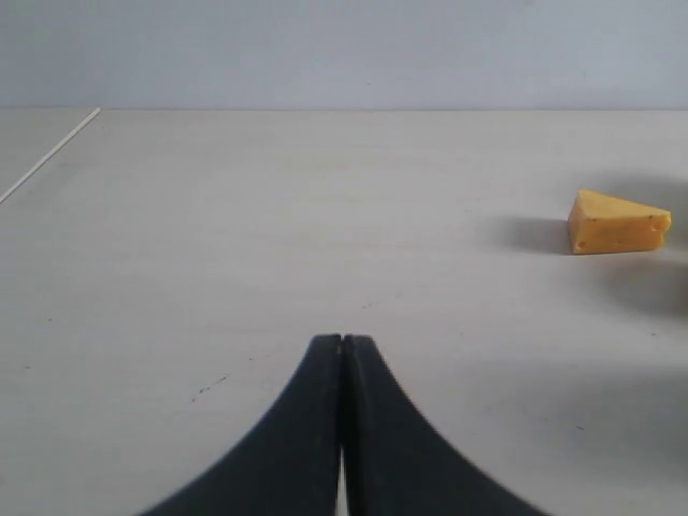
- Which has the lower depth value, the spot at (320, 362) or the spot at (72, 153)?
= spot at (320, 362)
- How far away does the spot at (126, 23) sit from the point where this was shot (cm)? Number only.
= 63.4
- How big is the depth gap between the spot at (455, 332) and the spot at (343, 402) (cm)? Number only.
= 25.4
- Taking depth into account, what's the distance between the spot at (651, 315) and the spot at (615, 94) (cm)? Number only.
= 35.8
